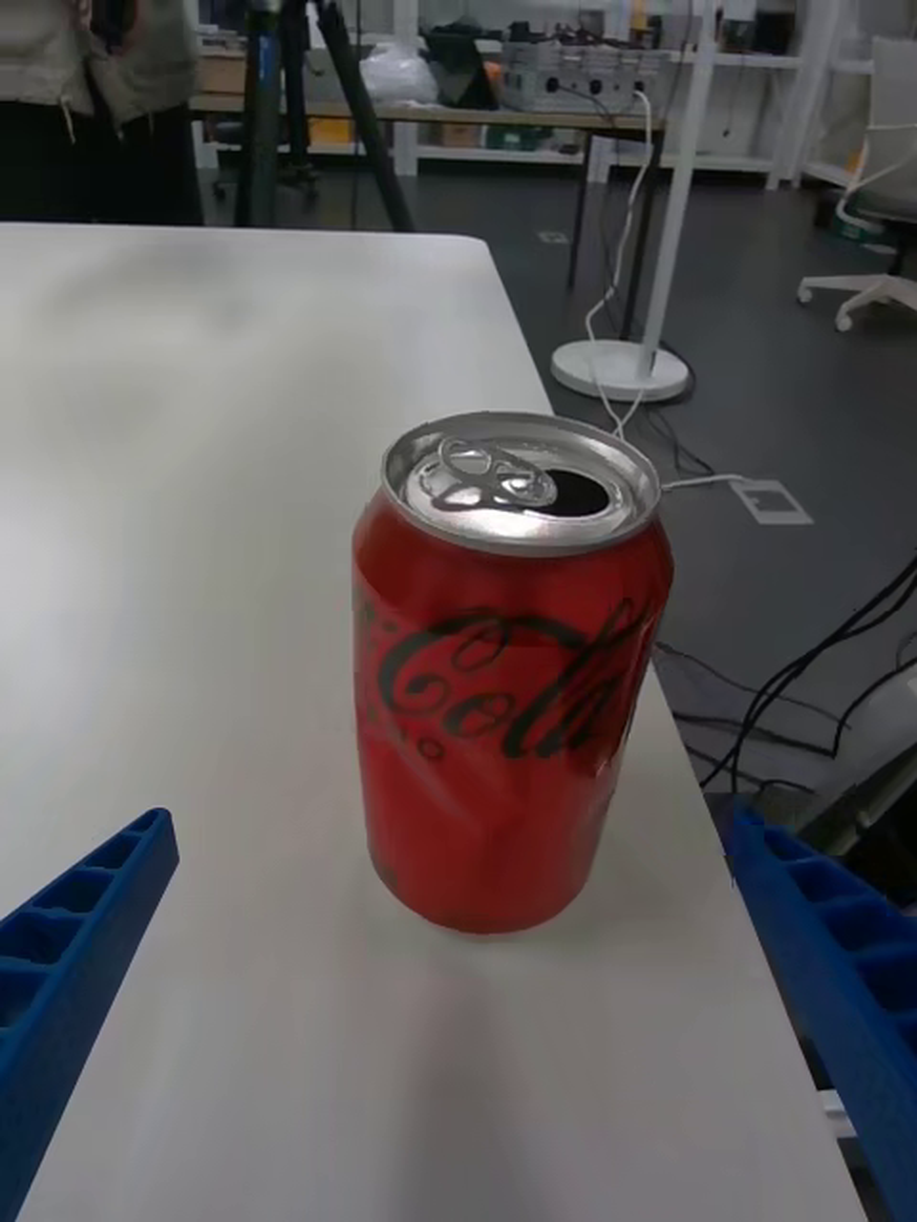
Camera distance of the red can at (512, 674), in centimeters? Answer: 13.7
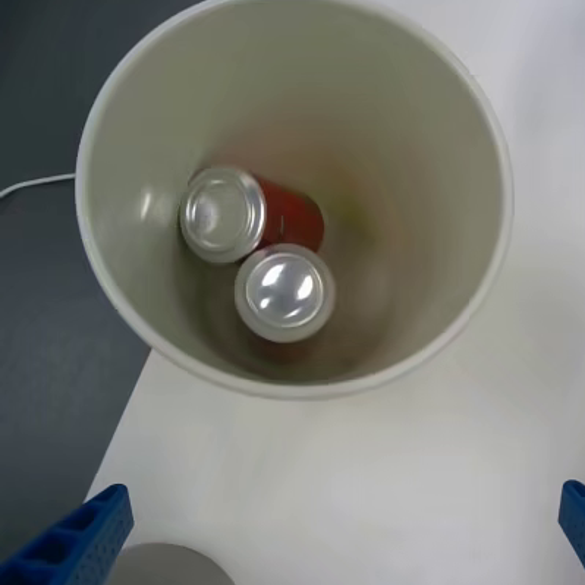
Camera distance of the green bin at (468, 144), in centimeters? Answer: 31.4
